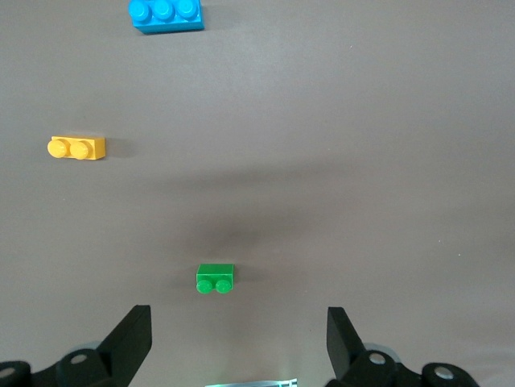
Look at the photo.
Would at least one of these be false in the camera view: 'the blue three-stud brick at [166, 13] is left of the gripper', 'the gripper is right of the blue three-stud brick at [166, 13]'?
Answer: no
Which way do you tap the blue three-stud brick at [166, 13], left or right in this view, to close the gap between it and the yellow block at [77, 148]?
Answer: left
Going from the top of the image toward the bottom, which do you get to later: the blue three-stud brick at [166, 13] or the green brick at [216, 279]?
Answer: the green brick
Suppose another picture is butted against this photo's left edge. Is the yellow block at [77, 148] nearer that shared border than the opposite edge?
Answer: yes
